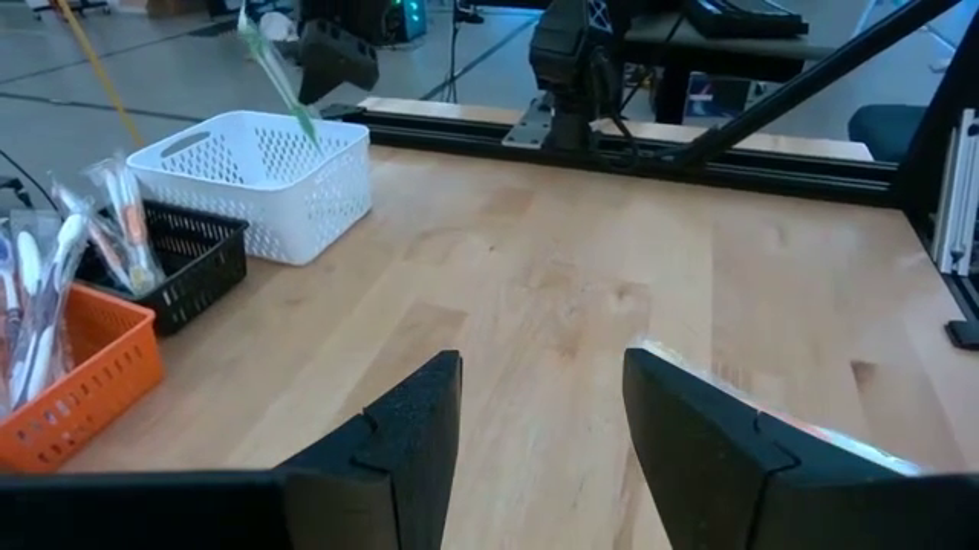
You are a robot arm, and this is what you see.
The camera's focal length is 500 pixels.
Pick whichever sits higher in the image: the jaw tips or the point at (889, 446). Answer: the jaw tips
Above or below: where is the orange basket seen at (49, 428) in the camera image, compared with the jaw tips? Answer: below
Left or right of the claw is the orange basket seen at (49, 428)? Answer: left
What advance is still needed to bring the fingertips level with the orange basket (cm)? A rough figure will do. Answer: 14 cm
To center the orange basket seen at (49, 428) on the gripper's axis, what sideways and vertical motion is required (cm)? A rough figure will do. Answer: 27 cm left, 12 cm down
